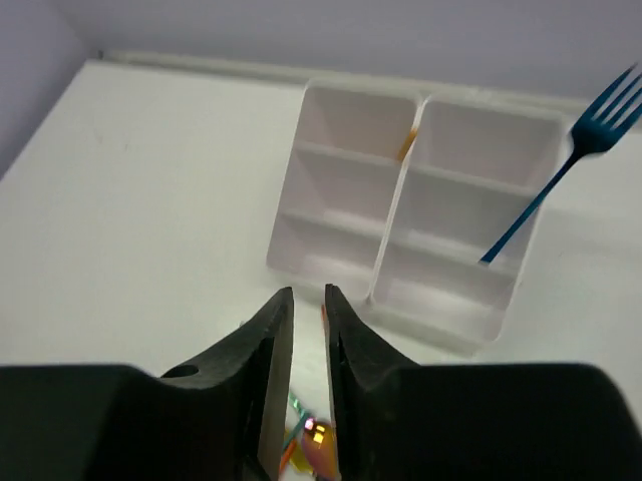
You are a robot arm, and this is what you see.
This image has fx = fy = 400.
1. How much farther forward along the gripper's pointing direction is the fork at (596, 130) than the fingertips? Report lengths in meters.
around 0.11 m
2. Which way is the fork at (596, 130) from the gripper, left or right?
right
